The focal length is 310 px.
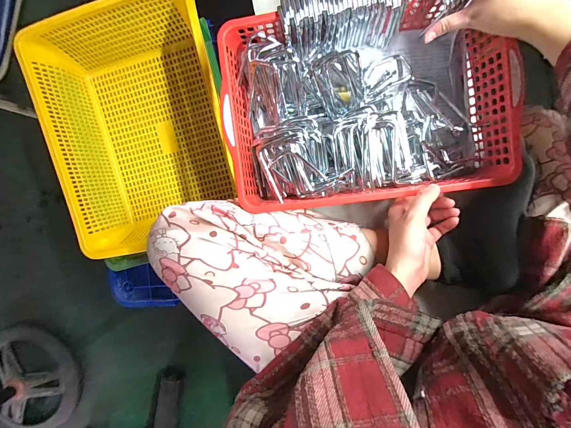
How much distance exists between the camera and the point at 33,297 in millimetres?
1187

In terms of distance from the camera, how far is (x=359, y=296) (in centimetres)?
37.4

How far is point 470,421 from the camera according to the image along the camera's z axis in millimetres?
228

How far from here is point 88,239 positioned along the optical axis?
506mm

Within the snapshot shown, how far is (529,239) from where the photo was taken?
0.420m

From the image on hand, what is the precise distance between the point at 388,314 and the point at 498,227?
0.743 feet

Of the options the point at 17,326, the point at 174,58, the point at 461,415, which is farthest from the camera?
the point at 17,326

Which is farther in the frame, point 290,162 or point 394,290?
point 290,162

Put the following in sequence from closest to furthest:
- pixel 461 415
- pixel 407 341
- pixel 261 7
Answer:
1. pixel 461 415
2. pixel 407 341
3. pixel 261 7

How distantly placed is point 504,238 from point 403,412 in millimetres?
327

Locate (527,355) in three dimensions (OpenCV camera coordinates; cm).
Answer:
(17.4, 10.2, 22.7)

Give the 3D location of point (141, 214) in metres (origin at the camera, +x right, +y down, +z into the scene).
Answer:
(-0.307, 0.002, 0.639)

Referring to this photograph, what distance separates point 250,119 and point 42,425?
1421 millimetres

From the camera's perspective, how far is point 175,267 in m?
0.382

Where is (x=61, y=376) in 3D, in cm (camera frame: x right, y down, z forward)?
(-85.2, 61.9, 113.7)

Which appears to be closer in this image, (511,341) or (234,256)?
(511,341)

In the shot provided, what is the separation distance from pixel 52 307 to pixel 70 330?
0.120 metres

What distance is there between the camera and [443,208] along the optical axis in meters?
0.423

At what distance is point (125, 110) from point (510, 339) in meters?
0.721

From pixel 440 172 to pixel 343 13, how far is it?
0.257 metres

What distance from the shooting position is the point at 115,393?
1229 millimetres

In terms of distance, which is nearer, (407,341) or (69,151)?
(407,341)

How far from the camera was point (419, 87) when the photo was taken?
0.458 metres
